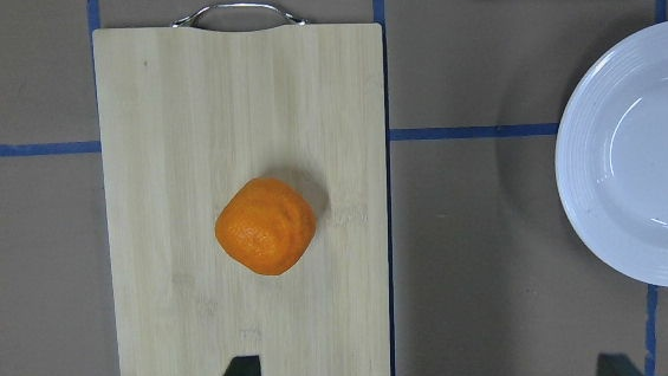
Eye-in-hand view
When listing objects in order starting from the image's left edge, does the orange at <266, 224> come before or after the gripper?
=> before
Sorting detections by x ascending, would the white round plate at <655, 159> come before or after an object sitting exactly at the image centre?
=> after
